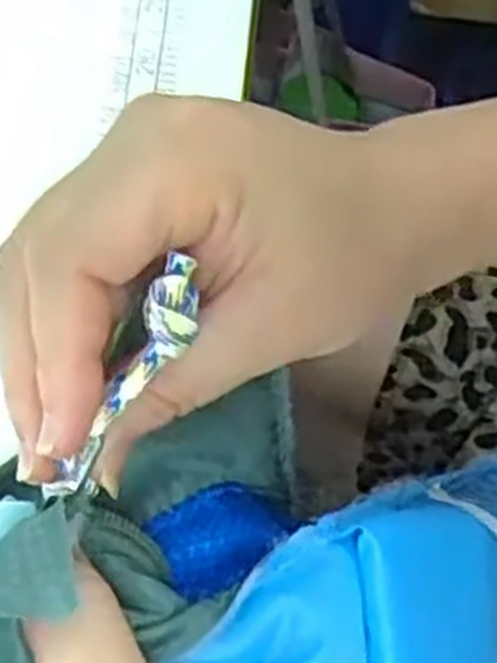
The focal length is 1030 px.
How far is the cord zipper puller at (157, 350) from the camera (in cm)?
21.9
